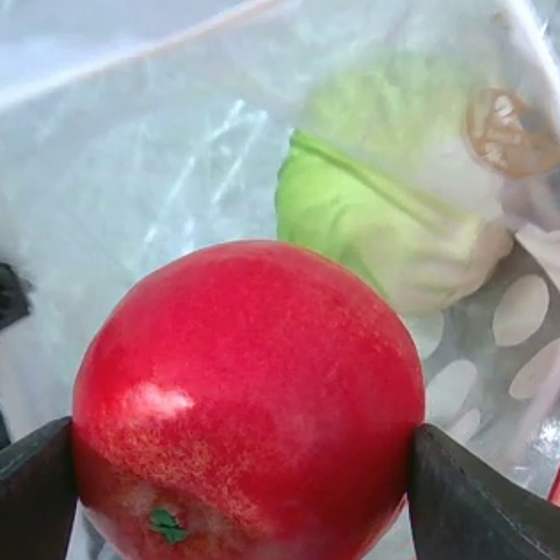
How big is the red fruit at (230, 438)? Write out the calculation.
Actual size ~ 7.3 cm
Opposite edges: (119, 550), (375, 294)
Size in the image = sqrt((375 - 119)**2 + (550 - 294)**2) = 362 px
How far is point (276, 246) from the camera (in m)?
0.15
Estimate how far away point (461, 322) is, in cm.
30.7
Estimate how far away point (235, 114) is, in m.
0.38
